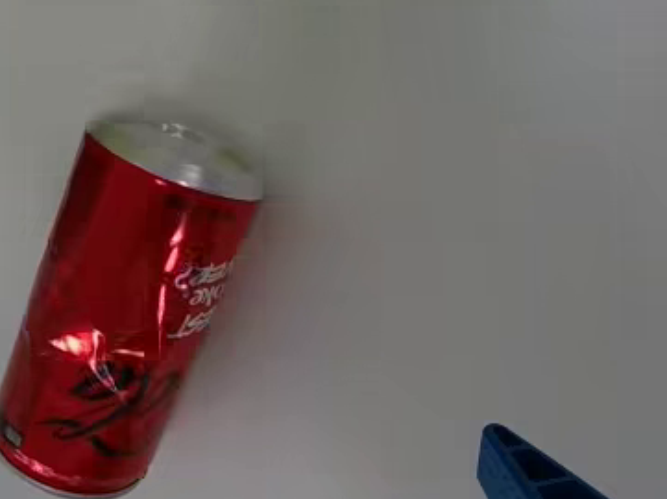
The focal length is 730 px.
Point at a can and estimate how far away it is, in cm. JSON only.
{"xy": [132, 313], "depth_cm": 19.0}
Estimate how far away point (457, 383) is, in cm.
20.2
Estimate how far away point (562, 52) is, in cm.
18.0
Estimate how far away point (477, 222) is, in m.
0.194
